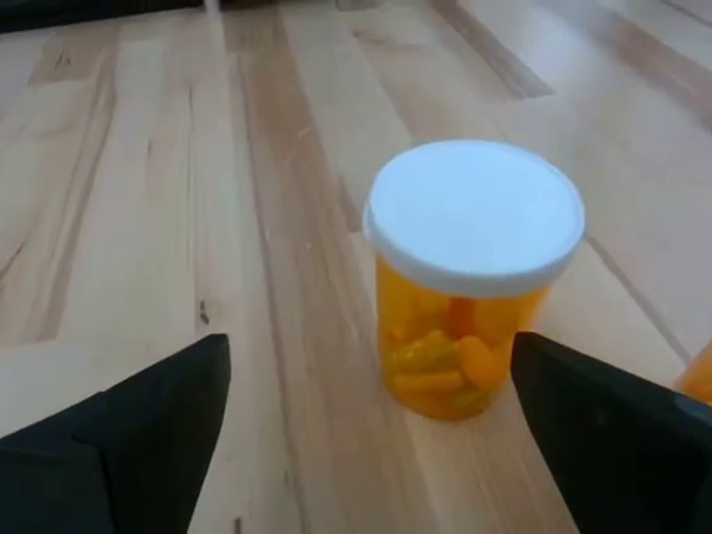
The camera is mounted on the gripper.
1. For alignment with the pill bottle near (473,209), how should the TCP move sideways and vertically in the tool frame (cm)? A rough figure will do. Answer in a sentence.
Translate 2 cm right and 3 cm up.
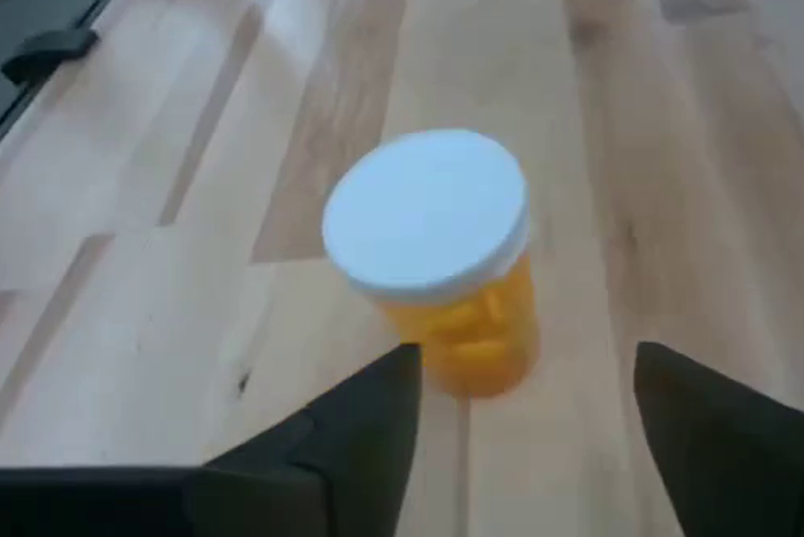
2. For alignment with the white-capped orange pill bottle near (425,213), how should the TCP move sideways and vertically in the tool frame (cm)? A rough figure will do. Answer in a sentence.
Translate 2 cm left and 3 cm up.
